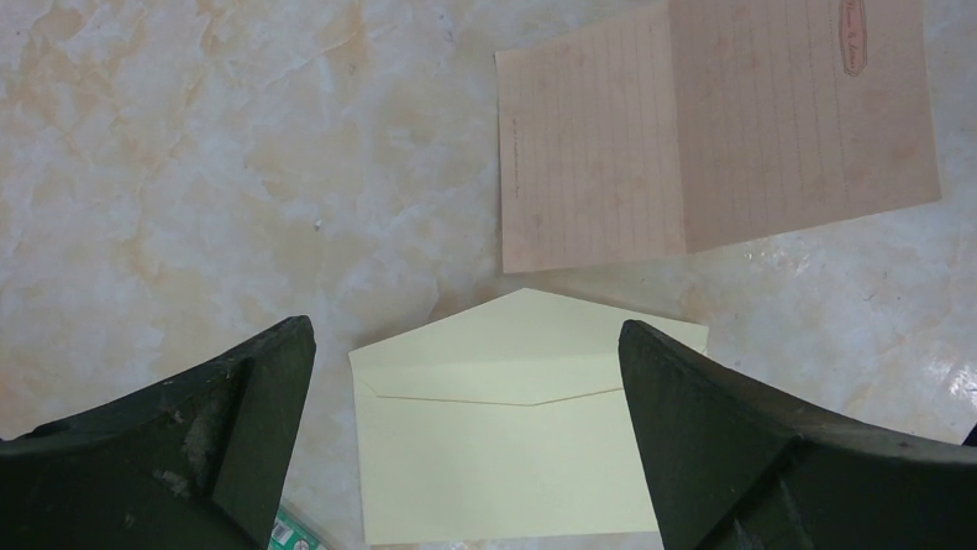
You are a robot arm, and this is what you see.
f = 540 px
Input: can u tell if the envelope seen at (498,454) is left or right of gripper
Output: right
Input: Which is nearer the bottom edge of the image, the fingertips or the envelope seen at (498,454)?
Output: the envelope seen at (498,454)
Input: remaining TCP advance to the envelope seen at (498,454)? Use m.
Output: 0.043
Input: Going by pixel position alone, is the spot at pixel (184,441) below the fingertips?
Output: yes
